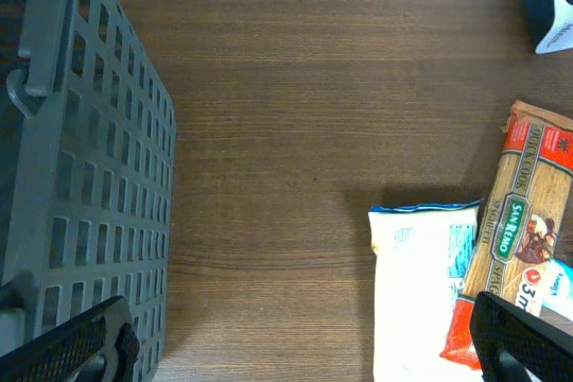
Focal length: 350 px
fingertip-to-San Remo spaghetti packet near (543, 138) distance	42.6 centimeters
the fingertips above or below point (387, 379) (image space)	above
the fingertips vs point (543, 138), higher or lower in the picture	lower
